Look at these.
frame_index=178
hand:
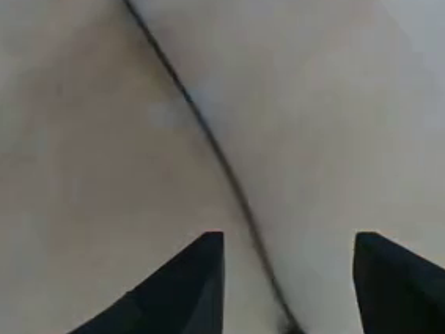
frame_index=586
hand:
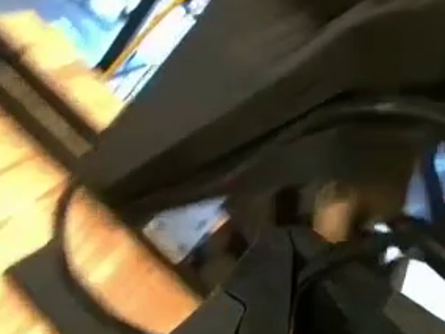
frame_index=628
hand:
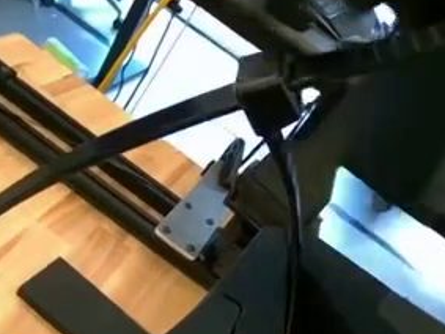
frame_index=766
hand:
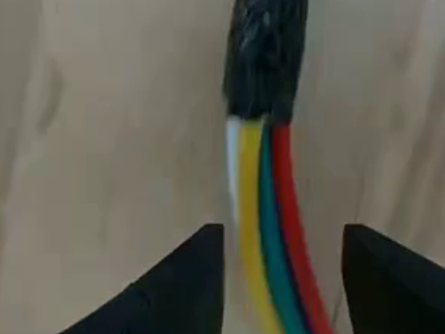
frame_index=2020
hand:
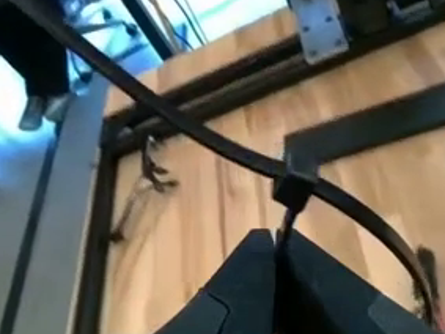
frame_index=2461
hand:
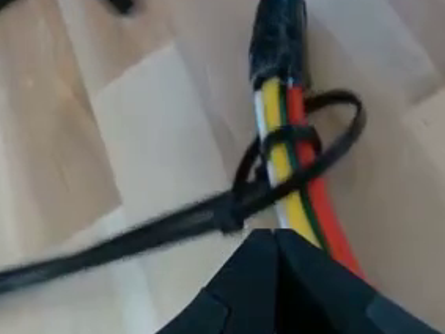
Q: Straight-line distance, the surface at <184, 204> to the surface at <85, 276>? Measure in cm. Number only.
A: 4.1
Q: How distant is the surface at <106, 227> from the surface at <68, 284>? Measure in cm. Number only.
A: 2.2
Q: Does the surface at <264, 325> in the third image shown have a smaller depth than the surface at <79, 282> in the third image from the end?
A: yes
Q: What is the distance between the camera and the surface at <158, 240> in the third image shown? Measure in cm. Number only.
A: 51.8
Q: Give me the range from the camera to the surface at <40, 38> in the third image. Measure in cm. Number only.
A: 231.2
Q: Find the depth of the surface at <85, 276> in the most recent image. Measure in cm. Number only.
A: 16.6
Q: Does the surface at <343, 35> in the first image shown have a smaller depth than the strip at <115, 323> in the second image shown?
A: yes
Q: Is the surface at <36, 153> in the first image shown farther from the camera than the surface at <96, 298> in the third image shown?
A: no
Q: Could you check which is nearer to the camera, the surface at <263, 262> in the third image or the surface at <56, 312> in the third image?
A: surface at <263, 262> in the third image
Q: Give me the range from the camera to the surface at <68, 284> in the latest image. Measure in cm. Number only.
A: 16.8
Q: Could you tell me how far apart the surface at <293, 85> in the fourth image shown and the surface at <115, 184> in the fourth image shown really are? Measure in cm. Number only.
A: 5.1
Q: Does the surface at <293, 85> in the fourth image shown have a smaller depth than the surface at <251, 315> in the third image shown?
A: no
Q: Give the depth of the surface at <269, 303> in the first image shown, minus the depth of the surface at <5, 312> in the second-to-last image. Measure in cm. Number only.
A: -176.7
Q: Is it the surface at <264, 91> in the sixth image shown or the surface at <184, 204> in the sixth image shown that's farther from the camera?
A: surface at <184, 204> in the sixth image shown
